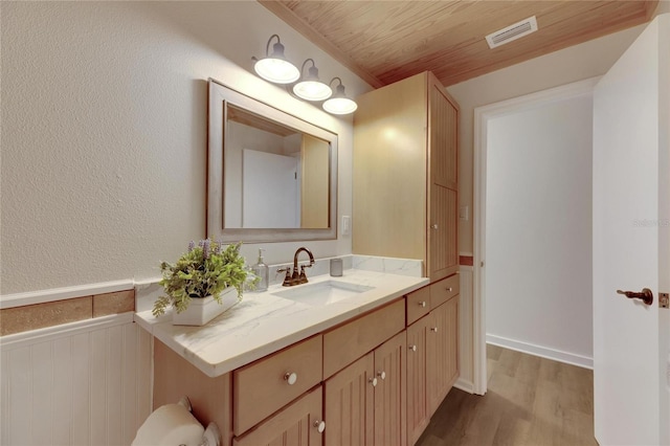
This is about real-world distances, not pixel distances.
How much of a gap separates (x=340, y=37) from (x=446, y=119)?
0.87 meters

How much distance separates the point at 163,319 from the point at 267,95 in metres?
1.12

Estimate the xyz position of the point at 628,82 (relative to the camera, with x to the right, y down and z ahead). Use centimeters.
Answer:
(136, -65, 123)

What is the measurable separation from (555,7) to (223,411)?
2304mm

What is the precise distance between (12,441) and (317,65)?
1973mm

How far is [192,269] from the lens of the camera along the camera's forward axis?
85 cm

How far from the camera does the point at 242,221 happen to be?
128 centimetres

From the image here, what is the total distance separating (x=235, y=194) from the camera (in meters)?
1.25

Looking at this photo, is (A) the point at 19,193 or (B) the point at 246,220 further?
(B) the point at 246,220

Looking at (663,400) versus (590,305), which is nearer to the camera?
(663,400)

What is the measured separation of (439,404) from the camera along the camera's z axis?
174 cm

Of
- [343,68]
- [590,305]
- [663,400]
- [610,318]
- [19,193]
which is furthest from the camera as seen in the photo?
[590,305]

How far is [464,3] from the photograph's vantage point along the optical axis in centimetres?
139

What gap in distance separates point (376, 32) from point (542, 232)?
7.62 ft

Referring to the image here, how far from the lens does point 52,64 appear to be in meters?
0.80

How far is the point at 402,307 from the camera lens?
4.24 feet

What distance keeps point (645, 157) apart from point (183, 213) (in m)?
1.93

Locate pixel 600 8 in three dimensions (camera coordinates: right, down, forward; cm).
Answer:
(142, -115, 143)

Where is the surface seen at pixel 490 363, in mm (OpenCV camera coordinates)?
(1390, 1259, 2381)

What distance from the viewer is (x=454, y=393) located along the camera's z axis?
198 cm

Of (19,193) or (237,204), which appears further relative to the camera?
(237,204)

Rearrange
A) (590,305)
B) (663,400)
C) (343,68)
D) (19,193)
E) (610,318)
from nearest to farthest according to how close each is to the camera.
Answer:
(19,193) → (663,400) → (610,318) → (343,68) → (590,305)

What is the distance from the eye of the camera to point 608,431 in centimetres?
138
